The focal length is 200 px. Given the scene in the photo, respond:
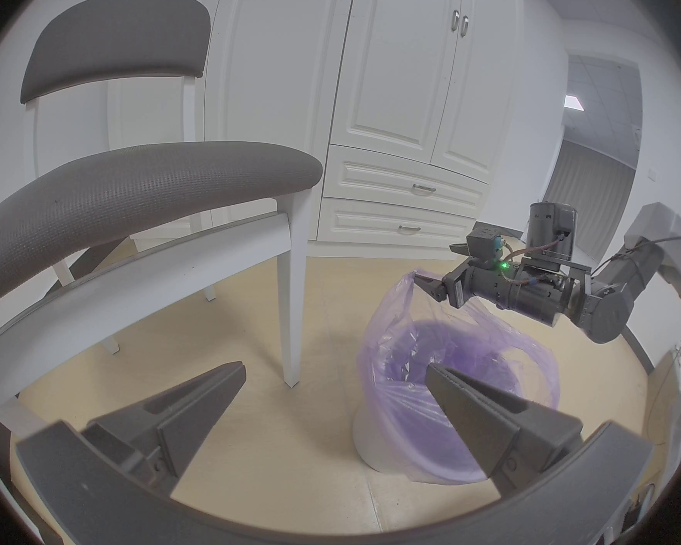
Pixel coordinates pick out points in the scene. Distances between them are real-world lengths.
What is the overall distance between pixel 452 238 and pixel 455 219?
0.351 feet

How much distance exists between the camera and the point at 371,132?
0.576 m

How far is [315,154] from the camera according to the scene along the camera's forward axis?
588 mm

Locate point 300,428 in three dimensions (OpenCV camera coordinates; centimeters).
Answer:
(-7.6, 30.8, 33.0)

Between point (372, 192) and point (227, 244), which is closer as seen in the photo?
point (227, 244)

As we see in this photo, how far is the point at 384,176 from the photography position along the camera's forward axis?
0.674 meters

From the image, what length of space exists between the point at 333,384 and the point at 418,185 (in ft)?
2.419

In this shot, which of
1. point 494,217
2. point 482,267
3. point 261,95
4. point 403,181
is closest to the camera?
point 482,267

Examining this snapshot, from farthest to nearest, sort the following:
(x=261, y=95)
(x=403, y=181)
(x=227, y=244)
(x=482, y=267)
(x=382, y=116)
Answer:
(x=403, y=181), (x=382, y=116), (x=261, y=95), (x=482, y=267), (x=227, y=244)

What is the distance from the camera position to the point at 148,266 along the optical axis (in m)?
0.092

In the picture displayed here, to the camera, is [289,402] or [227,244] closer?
[227,244]

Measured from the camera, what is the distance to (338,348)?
0.505 metres

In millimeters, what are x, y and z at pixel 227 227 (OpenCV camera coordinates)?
(-87, -34, 139)

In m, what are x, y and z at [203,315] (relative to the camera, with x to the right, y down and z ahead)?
(-0.393, 0.126, 0.497)

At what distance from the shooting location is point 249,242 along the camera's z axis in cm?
15.6

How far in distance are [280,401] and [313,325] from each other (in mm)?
229

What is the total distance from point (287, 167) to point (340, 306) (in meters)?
0.538

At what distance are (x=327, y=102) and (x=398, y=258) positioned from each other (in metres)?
0.717

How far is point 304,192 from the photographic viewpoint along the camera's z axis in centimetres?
17.7

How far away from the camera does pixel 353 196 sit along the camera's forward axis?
701 millimetres

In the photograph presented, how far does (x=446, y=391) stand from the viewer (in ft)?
0.246

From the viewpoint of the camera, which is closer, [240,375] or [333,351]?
[240,375]

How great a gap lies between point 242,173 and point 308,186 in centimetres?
6.1
